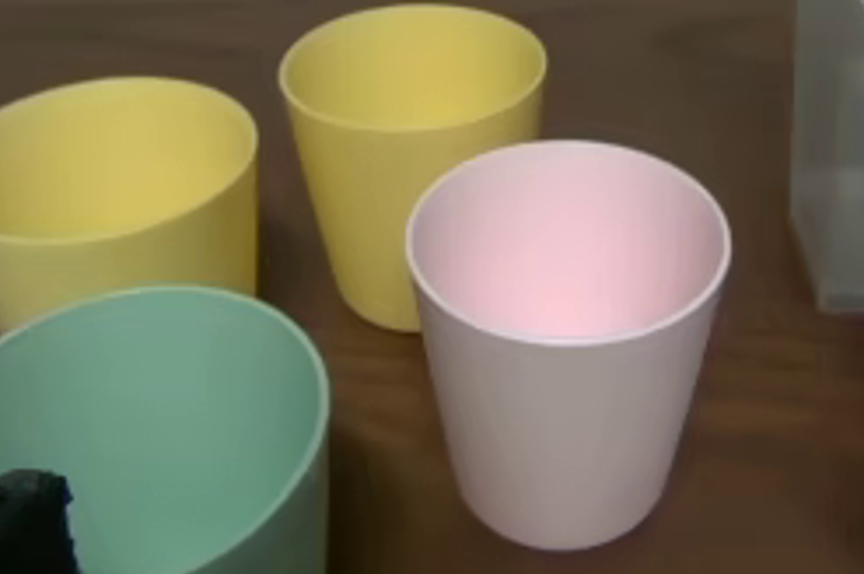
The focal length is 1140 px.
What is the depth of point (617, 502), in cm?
27.8
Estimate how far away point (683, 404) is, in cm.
27.2
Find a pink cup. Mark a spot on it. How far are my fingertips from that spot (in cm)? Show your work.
Where the fingertips would meet: at (583, 524), depth ≈ 9.5 cm
Pink cup: at (568, 229), depth ≈ 30.4 cm
Ahead = object depth - fingertip depth = 30.4 - 9.5 = 20.9 cm
Right of the fingertips ≈ -0.6 cm
Down from the fingertips ≈ -0.5 cm
Distance = sqrt(ahead^2 + right^2 + down^2) = sqrt(20.9^2 + (-0.6)^2 + (-0.5)^2) = 20.9 cm
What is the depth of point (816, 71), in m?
0.355
